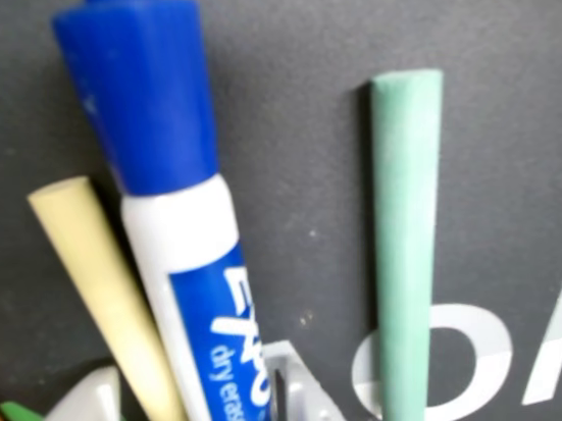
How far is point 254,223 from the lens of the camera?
68mm

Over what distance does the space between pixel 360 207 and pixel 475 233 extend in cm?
2.4

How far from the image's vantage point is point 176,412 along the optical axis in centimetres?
7.3

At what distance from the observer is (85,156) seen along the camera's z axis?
61 mm

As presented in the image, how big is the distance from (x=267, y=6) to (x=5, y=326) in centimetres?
8.3

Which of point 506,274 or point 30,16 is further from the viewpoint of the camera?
point 506,274

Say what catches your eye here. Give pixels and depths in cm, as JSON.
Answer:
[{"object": "barrel", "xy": [199, 301], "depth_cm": 5.4}]

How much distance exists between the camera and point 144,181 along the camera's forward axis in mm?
47

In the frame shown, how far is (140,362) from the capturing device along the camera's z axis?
0.067m

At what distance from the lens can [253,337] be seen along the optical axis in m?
0.064

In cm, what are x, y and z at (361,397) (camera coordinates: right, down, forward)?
(2.0, 4.7, 9.0)

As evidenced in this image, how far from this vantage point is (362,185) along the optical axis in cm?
6.7

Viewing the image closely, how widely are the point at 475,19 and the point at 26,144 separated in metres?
0.076

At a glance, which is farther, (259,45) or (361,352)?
(361,352)

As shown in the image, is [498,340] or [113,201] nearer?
[113,201]

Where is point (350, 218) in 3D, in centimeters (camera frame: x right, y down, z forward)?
(1.3, 0.2, 6.9)

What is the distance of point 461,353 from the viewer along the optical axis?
3.37 inches

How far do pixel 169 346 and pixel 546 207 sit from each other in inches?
2.95
